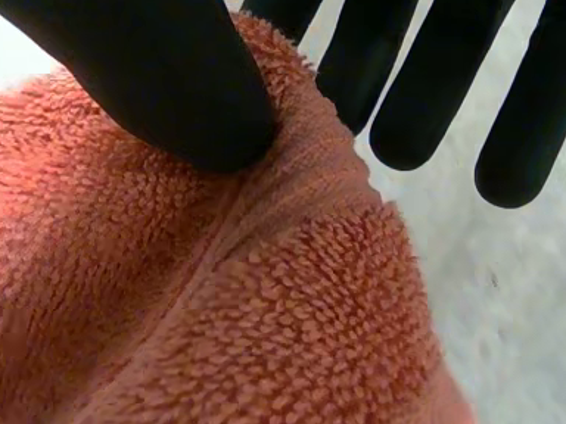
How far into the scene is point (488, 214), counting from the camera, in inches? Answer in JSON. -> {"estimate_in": 26.6}
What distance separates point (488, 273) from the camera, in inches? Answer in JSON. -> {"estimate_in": 26.1}
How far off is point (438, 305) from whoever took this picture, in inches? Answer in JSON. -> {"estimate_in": 26.8}
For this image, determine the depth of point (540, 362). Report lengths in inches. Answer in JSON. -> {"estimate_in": 24.2}
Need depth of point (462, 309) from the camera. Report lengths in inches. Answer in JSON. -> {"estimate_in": 26.3}
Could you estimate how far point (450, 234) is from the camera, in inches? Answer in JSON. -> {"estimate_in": 27.3}
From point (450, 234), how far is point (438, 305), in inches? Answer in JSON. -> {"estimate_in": 3.4}
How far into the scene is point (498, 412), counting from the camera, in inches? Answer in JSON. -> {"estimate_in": 24.6}
